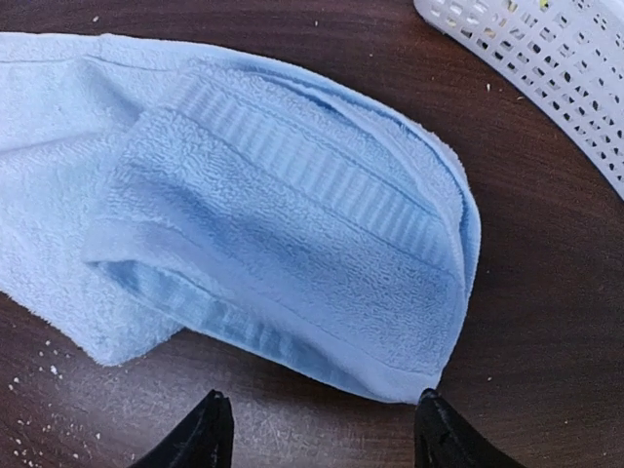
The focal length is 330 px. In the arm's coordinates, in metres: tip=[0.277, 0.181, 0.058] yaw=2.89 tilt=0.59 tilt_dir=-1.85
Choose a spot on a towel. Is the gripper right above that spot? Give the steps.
Towel: at (217, 192)
Where the gripper would land: (320, 377)
Gap right in the image ≈ -0.036 m
Gap up in the image ≈ 0.071 m
Image right, in the arm's axes = (cos(yaw), sin(yaw)) = (cos(2.89), sin(2.89)) = (-0.969, 0.249)
Image up, in the arm's axes = (-sin(yaw), cos(yaw)) = (-0.249, -0.969)
Move = gap right · image right + gap up · image up = -0.036 · (-0.969, 0.249) + 0.071 · (-0.249, -0.969) = (0.017, -0.078) m
Target = tip + move = (0.277, 0.181) + (0.017, -0.078) = (0.294, 0.103) m
Length of the move = √(0.017² + (-0.078)²) = 0.080 m
Lined up (within 0.02 m)? 0.080 ≥ 0.02, so no
